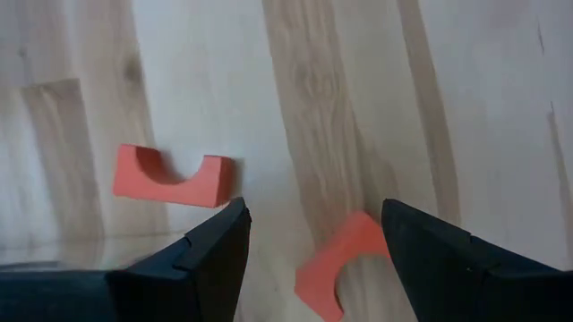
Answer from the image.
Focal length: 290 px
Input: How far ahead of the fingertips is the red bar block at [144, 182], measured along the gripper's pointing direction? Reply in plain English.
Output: 2.1 inches forward.
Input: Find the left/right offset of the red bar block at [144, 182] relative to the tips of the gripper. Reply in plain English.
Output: It's 3.6 inches left.
